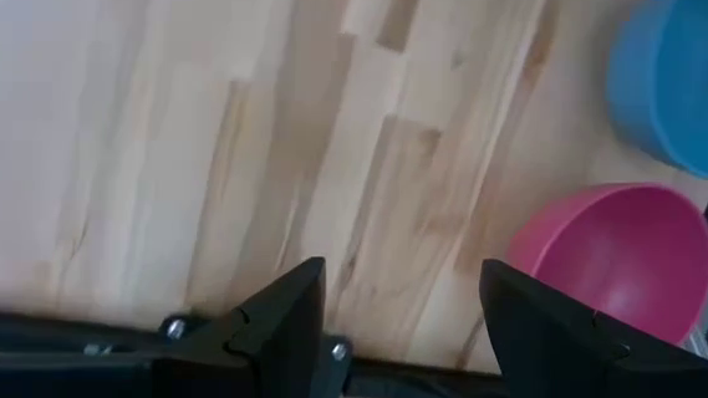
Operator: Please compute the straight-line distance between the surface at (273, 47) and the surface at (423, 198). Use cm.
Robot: 14.5
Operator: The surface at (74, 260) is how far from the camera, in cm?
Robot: 25.7
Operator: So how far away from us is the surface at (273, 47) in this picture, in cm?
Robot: 25.5
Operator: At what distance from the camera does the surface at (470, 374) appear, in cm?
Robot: 33.9
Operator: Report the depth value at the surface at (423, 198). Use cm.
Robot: 29.7
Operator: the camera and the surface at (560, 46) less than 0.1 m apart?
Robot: No.
